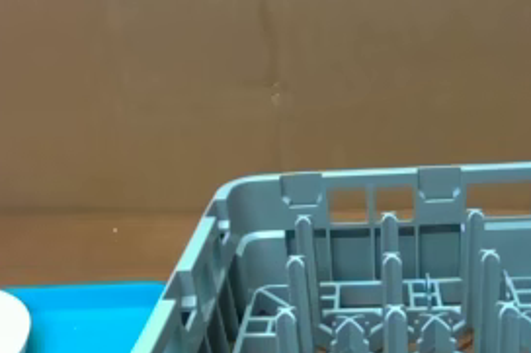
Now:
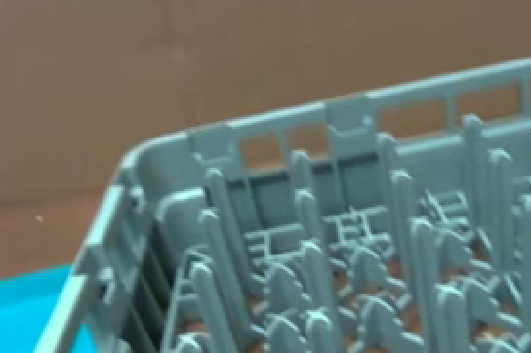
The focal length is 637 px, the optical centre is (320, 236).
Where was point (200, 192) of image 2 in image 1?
[281, 234]
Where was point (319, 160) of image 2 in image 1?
[403, 223]
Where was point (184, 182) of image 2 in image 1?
[269, 222]
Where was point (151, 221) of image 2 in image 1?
[232, 255]
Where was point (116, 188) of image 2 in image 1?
[208, 218]
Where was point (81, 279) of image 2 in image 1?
[170, 303]
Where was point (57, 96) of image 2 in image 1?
[156, 119]
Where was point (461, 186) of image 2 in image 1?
out of view
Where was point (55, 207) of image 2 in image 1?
[133, 222]
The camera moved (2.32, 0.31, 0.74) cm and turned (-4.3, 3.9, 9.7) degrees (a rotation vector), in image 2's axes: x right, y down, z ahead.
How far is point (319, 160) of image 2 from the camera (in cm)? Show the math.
In image 1: (403, 223)
Lens distortion: small
Without the rotation = (403, 223) rotated by (4.3, -3.9, -9.7) degrees = (352, 165)
Shift in x = 352 - 319 = 33 px
Pixels from centre = 352 - 320 = 32 px
Depth = (focal length * move right - pixels from centre * move ahead) / shift = (637 * 2.32 - 32 * 0.74) / 33 = (1477.84 - 23.68) / 33 = 1454.16 / 33 = 44.1 cm
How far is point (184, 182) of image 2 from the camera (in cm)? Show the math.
In image 1: (269, 222)
Lens distortion: small
Without the rotation = (269, 222) rotated by (4.3, -3.9, -9.7) degrees = (219, 187)
Shift in x = 219 - 184 = 35 px
Pixels from centre = 219 - 320 = -101 px
Depth = (focal length * move right - pixels from centre * move ahead) / shift = (637 * 2.32 - (-101) * 0.74) / 35 = (1477.84 - (-74.74)) / 35 = 1552.58 / 35 = 44.4 cm
